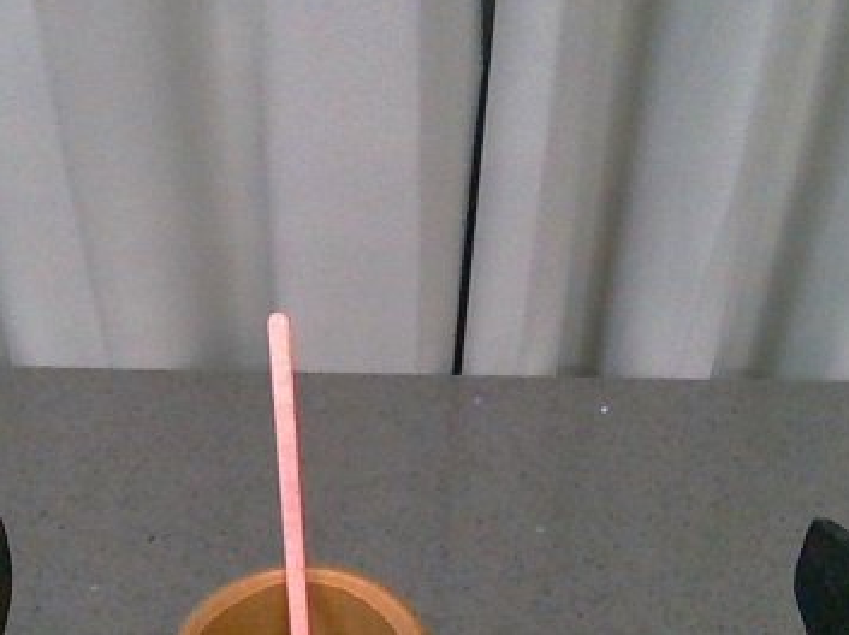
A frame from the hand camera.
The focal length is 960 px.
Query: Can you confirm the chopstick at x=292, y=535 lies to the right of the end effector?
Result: No
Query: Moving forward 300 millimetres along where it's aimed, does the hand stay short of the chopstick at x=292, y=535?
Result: No
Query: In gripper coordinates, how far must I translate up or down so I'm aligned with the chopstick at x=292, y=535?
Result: 142 millimetres down
